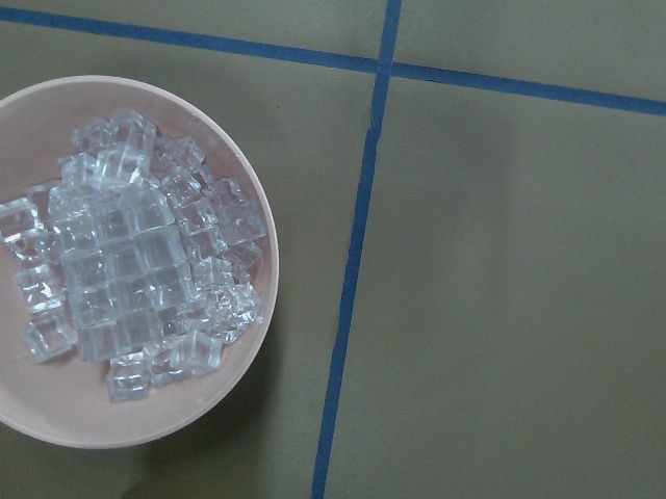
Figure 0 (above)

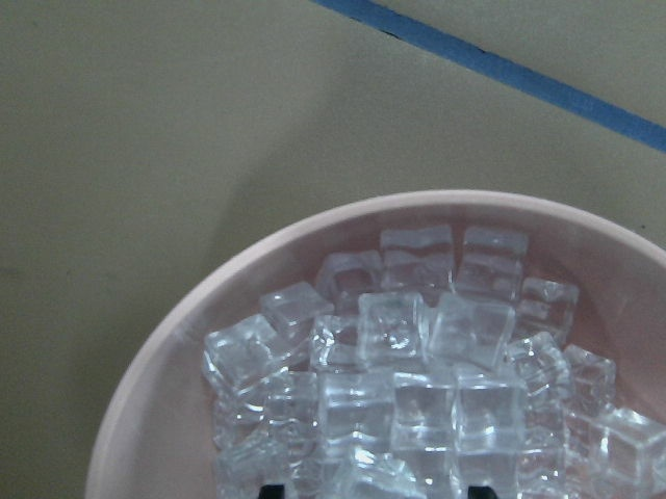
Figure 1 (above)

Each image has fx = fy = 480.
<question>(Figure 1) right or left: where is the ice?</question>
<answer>right</answer>
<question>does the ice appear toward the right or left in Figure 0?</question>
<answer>left</answer>
